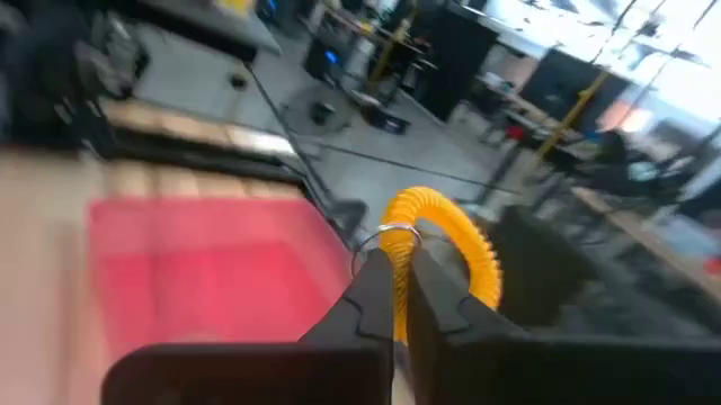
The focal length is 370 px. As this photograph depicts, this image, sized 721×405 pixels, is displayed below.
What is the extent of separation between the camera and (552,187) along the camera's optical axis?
304.1 cm

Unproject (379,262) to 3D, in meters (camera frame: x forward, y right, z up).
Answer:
(0.095, 0.005, -0.015)

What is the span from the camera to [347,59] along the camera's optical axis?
4.265 metres

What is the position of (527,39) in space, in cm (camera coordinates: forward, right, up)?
(453.1, 212.6, 205.8)

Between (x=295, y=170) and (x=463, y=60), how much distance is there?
16.207 feet

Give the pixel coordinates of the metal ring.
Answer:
(397, 235)

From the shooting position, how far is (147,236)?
382 mm

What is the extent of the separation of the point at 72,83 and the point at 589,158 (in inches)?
130.55

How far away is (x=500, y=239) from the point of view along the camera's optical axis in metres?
2.414

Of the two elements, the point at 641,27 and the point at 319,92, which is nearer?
the point at 319,92

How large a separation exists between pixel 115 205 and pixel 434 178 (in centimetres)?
374.2

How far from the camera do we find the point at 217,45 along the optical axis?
774mm

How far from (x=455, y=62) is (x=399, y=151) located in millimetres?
1856

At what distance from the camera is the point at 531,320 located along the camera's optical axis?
7.518 ft

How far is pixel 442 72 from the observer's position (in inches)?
201.57

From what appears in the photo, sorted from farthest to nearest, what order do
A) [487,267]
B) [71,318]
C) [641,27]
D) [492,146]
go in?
1. [492,146]
2. [641,27]
3. [71,318]
4. [487,267]

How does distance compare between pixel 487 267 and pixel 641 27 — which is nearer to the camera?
pixel 487 267

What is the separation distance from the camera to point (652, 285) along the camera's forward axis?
244.3 cm
